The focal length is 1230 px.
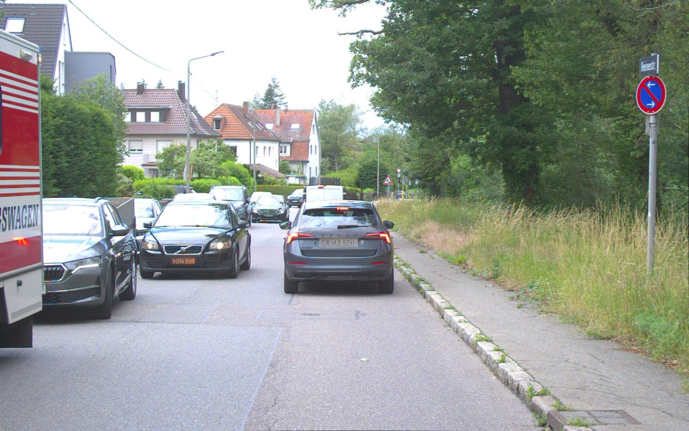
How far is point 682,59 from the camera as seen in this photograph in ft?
80.7

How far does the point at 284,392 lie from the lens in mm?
9722

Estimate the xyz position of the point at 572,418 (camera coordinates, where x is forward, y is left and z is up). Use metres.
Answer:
(8.13, -1.52, -1.36)

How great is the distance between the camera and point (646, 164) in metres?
25.6

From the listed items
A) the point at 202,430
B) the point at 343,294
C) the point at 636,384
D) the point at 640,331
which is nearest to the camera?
the point at 202,430

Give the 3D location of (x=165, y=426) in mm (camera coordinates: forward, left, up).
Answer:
(8143, 1172, -1415)

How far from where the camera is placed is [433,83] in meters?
34.0

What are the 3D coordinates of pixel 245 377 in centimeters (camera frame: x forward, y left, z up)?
(1044, 82, -140)

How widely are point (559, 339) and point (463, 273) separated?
35.6 ft

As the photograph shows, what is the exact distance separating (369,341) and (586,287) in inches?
118

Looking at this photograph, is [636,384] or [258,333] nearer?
[636,384]

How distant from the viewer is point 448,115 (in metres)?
35.6

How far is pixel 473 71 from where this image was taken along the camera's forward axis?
34.9 metres

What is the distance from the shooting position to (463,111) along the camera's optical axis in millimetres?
37998

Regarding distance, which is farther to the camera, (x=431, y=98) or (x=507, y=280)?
(x=431, y=98)

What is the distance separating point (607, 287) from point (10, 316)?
636 cm

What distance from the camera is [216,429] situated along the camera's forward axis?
26.6 ft

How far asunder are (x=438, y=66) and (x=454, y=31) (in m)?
1.83

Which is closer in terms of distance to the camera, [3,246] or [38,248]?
[3,246]

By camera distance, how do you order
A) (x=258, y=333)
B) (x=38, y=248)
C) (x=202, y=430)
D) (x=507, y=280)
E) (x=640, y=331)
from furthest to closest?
(x=507, y=280) > (x=258, y=333) > (x=640, y=331) > (x=38, y=248) > (x=202, y=430)

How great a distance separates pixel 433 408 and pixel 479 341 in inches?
142

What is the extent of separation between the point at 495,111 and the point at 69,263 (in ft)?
81.2

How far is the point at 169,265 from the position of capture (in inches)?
860
